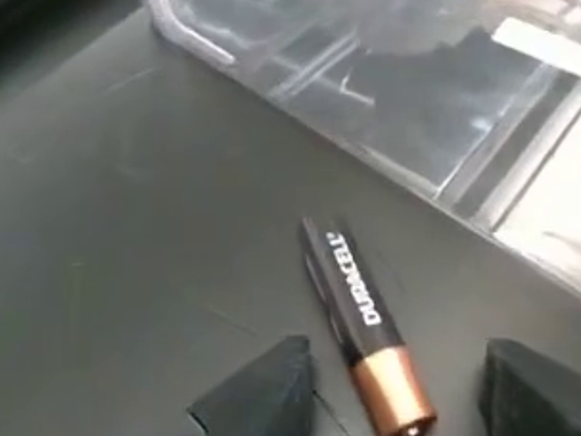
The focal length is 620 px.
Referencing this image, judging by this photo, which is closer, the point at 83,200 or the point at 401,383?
the point at 401,383

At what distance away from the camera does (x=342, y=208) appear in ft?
0.41

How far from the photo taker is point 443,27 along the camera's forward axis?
0.484 ft

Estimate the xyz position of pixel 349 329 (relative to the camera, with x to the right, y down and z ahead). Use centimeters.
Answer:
(1.1, 2.0, 10.8)

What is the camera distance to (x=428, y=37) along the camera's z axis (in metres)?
0.15

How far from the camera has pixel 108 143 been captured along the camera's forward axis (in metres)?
0.14

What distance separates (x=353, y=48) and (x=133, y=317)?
78mm

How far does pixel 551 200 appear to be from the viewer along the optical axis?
12.0 centimetres

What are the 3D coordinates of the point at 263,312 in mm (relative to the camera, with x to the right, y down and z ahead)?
(-5, 18, 115)

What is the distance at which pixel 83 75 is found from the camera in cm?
15.4

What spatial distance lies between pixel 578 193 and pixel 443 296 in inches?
1.40

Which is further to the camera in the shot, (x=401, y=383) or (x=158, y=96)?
(x=158, y=96)

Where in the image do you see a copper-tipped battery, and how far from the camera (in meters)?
[367,337], 0.106 meters

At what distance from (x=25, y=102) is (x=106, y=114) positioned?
2.0 cm

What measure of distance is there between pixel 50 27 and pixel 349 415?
12.4 cm

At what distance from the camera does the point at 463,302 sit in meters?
0.11

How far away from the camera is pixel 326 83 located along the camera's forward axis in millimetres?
143

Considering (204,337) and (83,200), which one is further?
(83,200)
